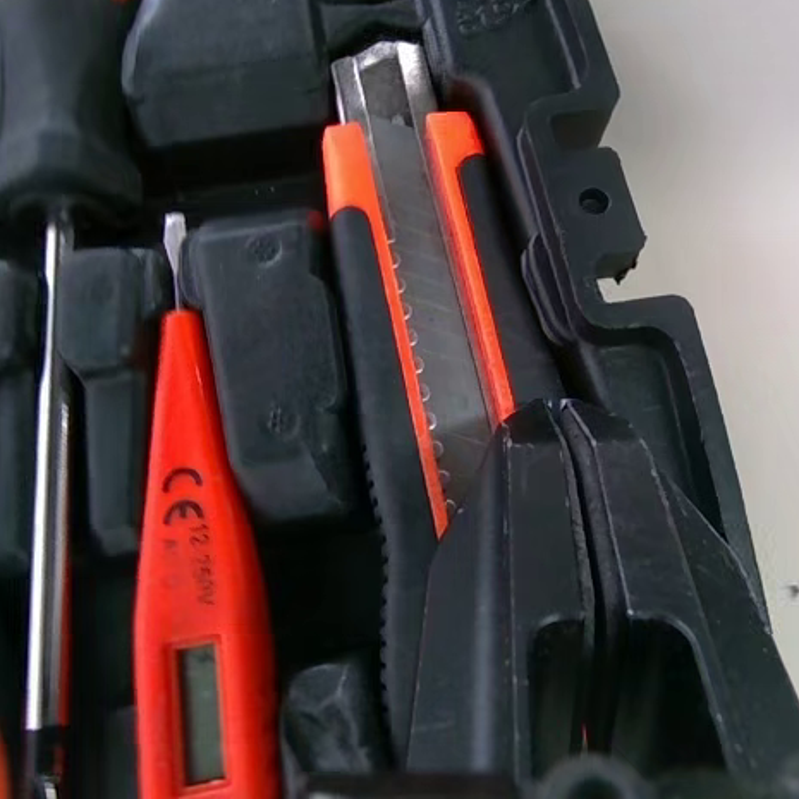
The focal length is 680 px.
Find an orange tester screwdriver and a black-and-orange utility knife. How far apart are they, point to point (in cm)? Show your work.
Orange tester screwdriver: pixel (193, 574), depth ~ 9.3 cm
Black-and-orange utility knife: pixel (411, 318), depth ~ 10.8 cm
Difference in the image plane ~ 4.6 cm
Depth difference = 10.8 - 9.3 = 1.5 cm
Total distance = sqrt(difference in the image plane**2 + depth difference**2) = sqrt(4.6**2 + 1.5**2) = 4.8 cm
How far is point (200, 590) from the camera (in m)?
0.093
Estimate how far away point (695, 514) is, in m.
0.070
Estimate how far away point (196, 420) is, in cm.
10.1
